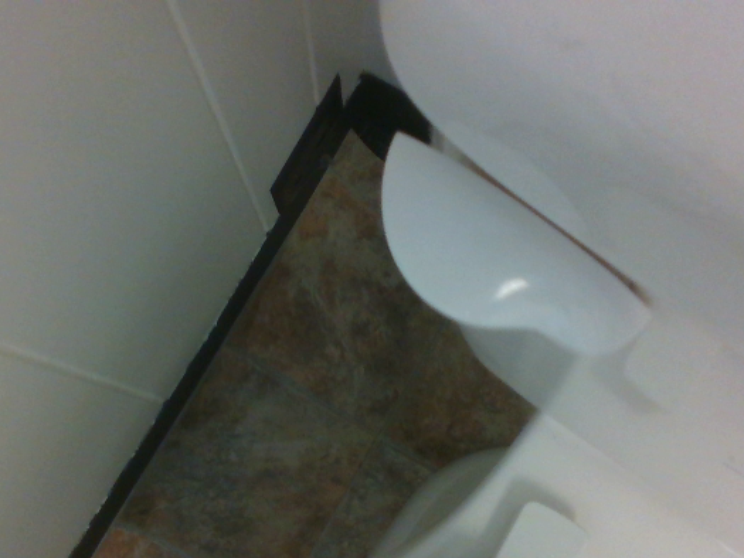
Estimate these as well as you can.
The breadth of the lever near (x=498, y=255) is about 0.029 metres.
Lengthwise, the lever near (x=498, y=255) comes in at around 0.066 metres.
